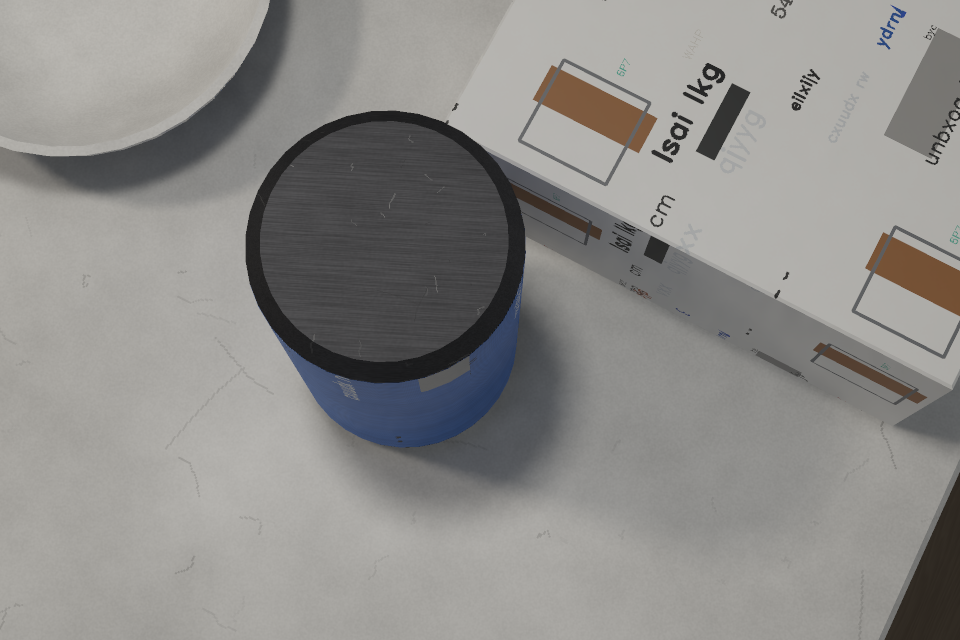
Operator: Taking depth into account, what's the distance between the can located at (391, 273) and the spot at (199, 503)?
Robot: They're about 14.4 cm apart.
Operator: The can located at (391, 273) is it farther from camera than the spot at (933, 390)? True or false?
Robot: False.
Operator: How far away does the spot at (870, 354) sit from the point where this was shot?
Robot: About 44.2 cm.
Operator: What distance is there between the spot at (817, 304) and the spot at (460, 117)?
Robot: They're about 10.8 cm apart.
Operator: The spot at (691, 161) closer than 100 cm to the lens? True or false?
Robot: True.
